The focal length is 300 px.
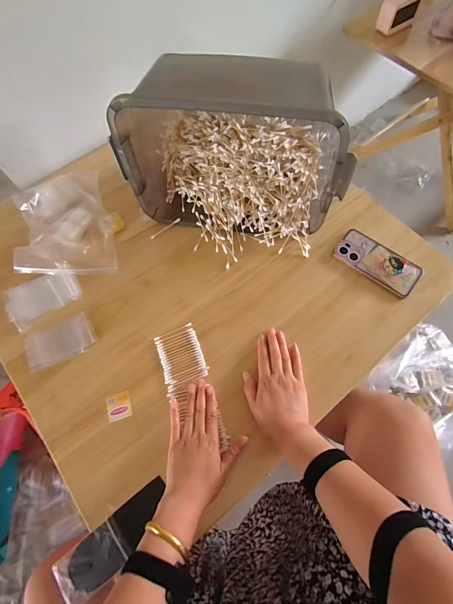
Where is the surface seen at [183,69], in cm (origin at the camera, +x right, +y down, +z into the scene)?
(-6.9, -38.9, 50.9)

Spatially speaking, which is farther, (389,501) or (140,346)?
(140,346)

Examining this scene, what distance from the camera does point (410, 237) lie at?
1.992 feet

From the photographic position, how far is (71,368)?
0.552m

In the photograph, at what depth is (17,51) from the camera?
1.941ft

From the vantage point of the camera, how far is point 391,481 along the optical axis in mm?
435

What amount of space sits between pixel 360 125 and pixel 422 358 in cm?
123.5

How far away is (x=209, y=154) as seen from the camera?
59.6 centimetres

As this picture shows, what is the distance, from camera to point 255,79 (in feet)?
1.621

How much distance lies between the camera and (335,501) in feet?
1.144

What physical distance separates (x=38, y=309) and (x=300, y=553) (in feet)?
2.357

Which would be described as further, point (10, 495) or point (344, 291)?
point (10, 495)

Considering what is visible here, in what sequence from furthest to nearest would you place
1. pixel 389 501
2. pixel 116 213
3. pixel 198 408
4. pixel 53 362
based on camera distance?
pixel 116 213
pixel 53 362
pixel 198 408
pixel 389 501

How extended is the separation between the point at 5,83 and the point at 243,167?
1.572 feet

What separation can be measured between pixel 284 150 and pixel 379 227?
256mm

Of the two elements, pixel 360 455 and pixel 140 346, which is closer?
pixel 360 455

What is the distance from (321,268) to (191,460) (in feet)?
1.345

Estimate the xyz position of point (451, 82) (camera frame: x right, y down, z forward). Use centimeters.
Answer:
(64.0, -62.3, 82.1)

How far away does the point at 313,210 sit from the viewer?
599mm

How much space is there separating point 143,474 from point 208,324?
26.0 cm

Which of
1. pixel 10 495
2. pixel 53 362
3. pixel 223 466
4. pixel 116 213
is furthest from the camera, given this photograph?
pixel 10 495

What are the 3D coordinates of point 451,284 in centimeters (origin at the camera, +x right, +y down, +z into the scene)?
(44.0, -3.5, 56.6)

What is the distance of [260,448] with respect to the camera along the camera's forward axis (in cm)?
48.1
